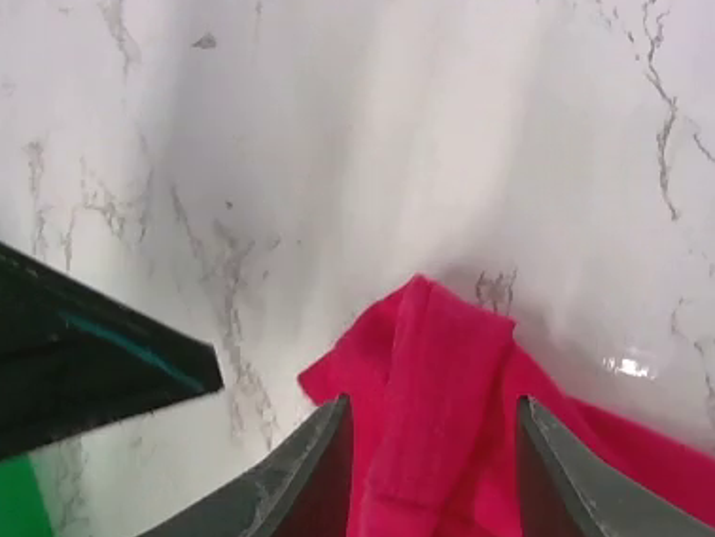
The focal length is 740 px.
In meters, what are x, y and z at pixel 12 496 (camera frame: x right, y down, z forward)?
(-0.143, 0.096, 0.319)

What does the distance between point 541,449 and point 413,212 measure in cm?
12.1

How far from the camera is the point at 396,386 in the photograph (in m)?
0.189

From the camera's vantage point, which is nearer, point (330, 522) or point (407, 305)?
point (330, 522)

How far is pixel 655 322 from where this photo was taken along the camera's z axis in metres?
0.177

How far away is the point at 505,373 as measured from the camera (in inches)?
7.32

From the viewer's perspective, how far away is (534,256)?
0.199 meters

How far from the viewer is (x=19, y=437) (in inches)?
7.05

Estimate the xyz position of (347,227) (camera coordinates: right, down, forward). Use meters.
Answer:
(-0.003, -0.013, 0.239)

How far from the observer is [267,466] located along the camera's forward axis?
0.109 meters

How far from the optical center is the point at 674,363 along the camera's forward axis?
0.570 ft

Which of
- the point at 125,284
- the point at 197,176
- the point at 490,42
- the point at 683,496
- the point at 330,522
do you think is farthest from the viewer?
the point at 125,284

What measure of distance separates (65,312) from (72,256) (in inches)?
5.84

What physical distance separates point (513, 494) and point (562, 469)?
88mm

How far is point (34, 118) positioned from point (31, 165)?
0.021 metres

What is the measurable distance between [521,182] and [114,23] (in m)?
0.199

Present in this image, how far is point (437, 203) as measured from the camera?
219 millimetres

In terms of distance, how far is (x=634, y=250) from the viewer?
0.597ft

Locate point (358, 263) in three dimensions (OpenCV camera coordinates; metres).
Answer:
(0.001, -0.001, 0.235)

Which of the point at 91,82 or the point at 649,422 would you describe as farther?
the point at 91,82

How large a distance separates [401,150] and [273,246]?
0.059m

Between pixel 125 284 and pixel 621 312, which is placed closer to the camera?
pixel 621 312

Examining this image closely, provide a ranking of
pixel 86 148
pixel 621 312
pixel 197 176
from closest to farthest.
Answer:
pixel 621 312 → pixel 197 176 → pixel 86 148
